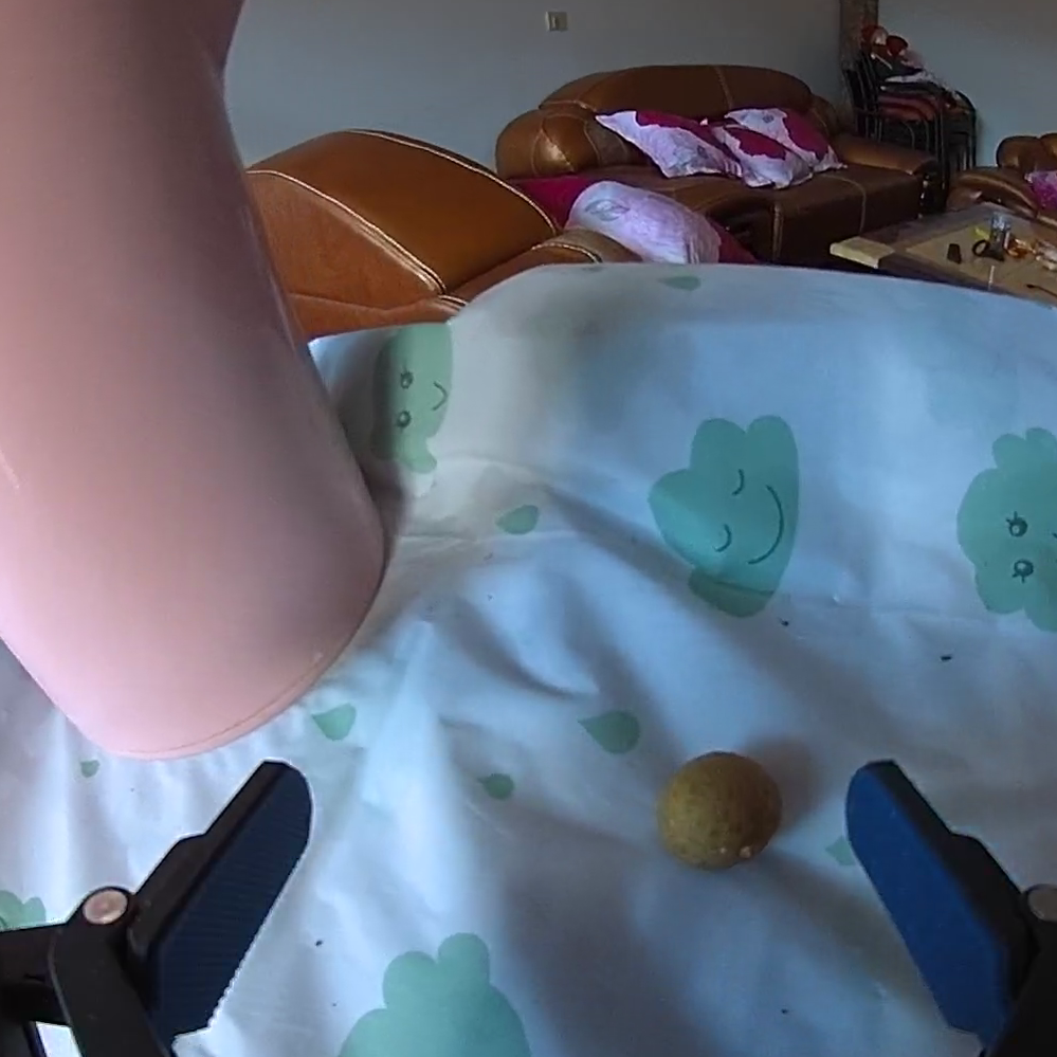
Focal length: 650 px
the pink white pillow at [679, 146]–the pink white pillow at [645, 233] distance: 1148 millimetres.
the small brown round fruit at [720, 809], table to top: 17 millimetres.
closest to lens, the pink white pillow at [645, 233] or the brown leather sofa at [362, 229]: The brown leather sofa.
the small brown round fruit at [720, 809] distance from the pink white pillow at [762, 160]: 2541 millimetres.
